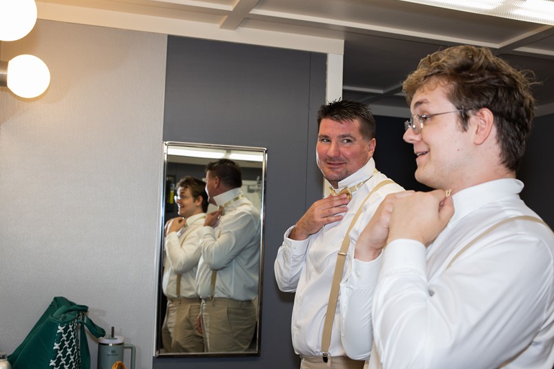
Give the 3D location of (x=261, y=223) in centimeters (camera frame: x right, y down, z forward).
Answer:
(-10, 24, 349)

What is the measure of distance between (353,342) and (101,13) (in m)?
2.49

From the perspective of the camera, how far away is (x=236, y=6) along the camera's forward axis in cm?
314

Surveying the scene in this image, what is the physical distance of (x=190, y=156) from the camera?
3.39 metres

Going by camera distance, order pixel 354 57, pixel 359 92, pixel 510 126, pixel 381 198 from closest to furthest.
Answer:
1. pixel 510 126
2. pixel 381 198
3. pixel 354 57
4. pixel 359 92

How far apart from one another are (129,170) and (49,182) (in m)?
0.43

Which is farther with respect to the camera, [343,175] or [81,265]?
[81,265]

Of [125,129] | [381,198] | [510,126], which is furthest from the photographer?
[125,129]

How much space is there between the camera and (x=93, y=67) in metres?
3.31

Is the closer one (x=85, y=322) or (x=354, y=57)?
(x=85, y=322)

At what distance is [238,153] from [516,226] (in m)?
2.42

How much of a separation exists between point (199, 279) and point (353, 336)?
1.79m

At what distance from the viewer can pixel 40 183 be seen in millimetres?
3170

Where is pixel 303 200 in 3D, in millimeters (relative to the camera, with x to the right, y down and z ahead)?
(162, 99, 3596)

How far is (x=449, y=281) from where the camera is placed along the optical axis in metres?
1.14

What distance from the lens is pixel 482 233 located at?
122 centimetres

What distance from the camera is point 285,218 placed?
3.55 metres

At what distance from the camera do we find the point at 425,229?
1.23 m

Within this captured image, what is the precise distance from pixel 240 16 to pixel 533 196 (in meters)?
3.51

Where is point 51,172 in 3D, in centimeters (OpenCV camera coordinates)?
(-124, -7, 319)

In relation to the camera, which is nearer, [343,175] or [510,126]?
[510,126]

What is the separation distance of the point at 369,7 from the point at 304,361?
6.21 ft

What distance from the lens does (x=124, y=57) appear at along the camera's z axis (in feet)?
11.0
